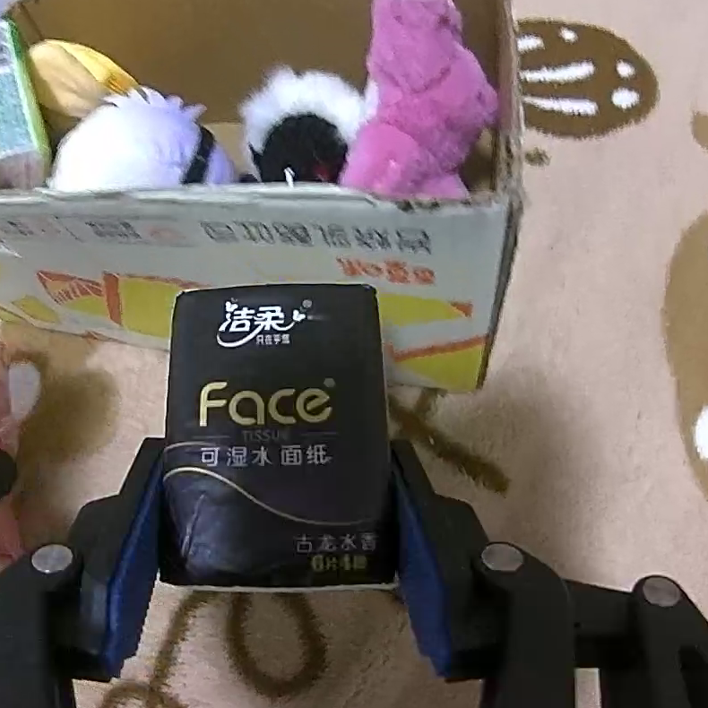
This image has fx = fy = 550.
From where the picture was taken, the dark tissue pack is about 4 in away.
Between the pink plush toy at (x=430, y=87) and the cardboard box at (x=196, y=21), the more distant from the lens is the cardboard box.
